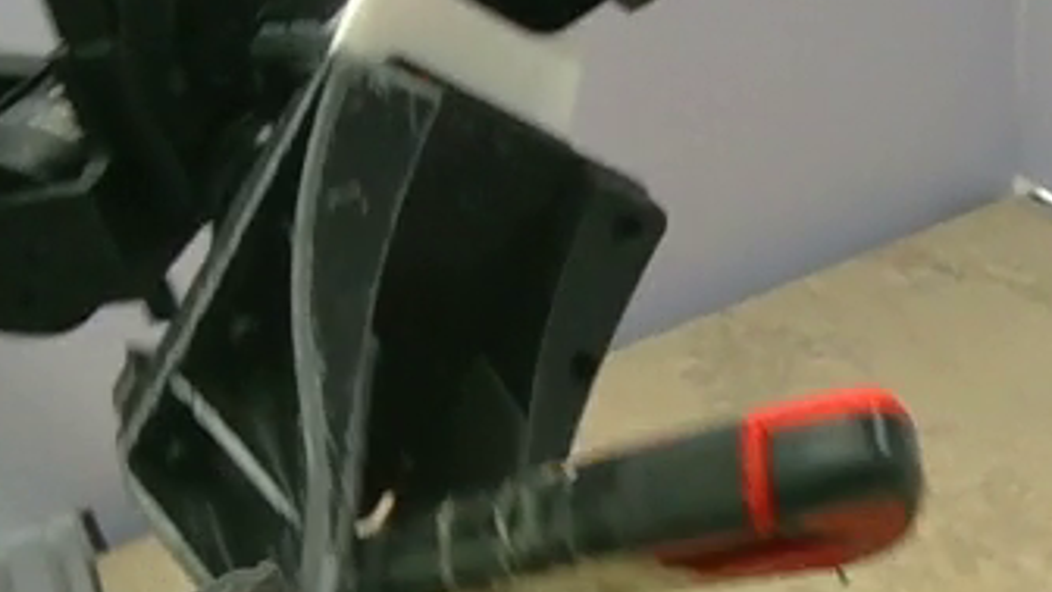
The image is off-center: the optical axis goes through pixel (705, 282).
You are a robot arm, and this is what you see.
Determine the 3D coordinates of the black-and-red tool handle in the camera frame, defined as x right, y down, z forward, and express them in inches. 0.4, 1.1, 7.2
